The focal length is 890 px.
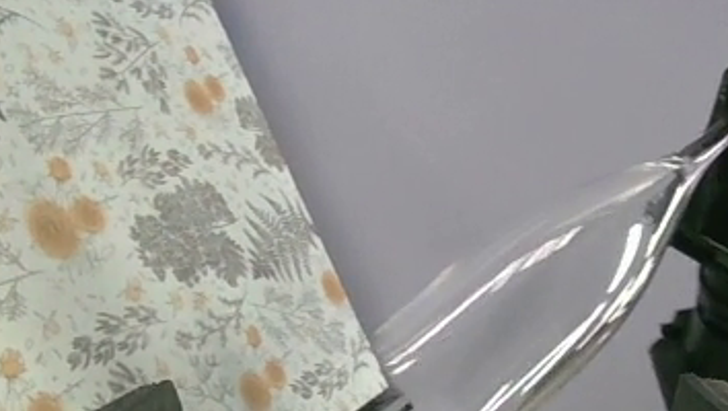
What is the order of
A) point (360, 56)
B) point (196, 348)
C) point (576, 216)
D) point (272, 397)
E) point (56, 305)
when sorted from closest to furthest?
point (576, 216)
point (56, 305)
point (196, 348)
point (272, 397)
point (360, 56)

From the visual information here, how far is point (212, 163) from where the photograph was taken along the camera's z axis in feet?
2.831

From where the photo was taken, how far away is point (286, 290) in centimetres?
87.1

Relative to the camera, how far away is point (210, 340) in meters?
0.738

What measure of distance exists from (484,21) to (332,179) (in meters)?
0.240

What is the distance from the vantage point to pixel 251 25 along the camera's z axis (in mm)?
1025

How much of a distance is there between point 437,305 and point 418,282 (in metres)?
0.680

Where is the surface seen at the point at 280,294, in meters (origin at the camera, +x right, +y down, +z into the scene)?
(-0.078, 0.087, 0.857)

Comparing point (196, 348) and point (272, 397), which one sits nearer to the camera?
point (196, 348)

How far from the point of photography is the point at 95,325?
63.7cm

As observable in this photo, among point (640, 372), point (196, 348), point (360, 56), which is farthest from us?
point (360, 56)

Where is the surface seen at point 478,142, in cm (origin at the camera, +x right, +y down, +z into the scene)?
(12.1, -6.5, 93.1)

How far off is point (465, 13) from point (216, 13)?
0.293 m

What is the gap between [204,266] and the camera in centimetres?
77.6

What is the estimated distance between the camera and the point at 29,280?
606mm

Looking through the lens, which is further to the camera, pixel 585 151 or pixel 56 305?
pixel 585 151

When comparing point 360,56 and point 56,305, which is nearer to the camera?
point 56,305

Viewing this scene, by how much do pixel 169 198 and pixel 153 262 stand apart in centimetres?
7.6

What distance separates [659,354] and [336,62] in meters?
0.571

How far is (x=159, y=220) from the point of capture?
2.475 ft

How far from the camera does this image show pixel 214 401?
70.6cm

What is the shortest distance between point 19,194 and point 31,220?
0.020m

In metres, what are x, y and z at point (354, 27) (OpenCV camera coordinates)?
(-0.008, -0.189, 0.976)
